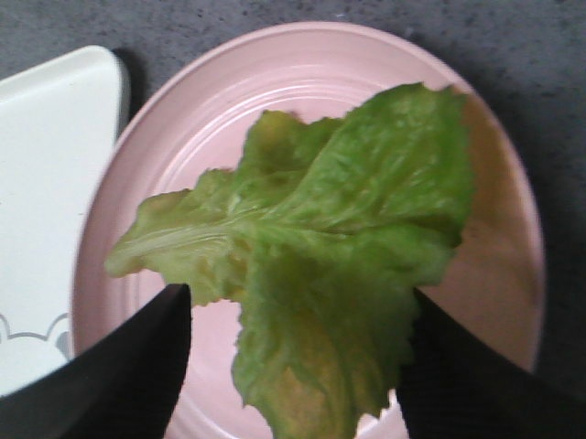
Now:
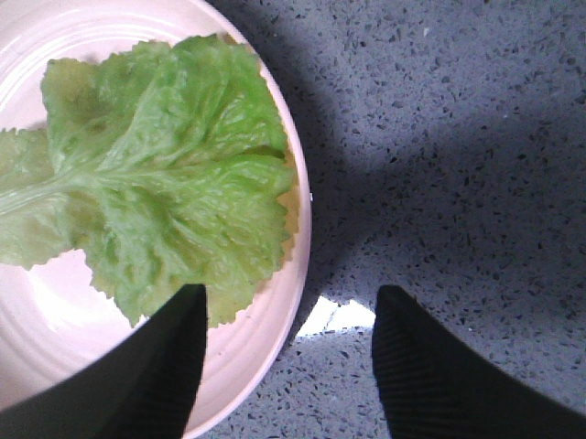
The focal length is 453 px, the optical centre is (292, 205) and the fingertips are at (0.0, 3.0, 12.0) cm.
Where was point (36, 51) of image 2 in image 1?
[251, 98]
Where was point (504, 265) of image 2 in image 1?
out of view
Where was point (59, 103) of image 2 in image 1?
[255, 150]
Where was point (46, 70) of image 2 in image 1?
[257, 118]
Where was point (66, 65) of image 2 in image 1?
[277, 117]
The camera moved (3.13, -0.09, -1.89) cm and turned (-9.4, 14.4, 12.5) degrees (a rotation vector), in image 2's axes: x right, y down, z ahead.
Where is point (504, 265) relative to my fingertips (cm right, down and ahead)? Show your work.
Same point in image 1: out of view, so can't triangulate
Depth ≈ 17.0 cm
Right of the camera = (x − centre x) × depth / focal length = (504 − 292) × 17.0 / 453 = 8.0 cm
Down from the camera = (y − centre y) × depth / focal length = (265 − 205) × 17.0 / 453 = 2.3 cm
Offset = (right, down, depth) − fingertips = (8.0, 2.3, 17.0) − (0.0, 3.0, 12.0) = (8.0, -0.7, 5.0) cm
Would closing now pinch that exact spot? no
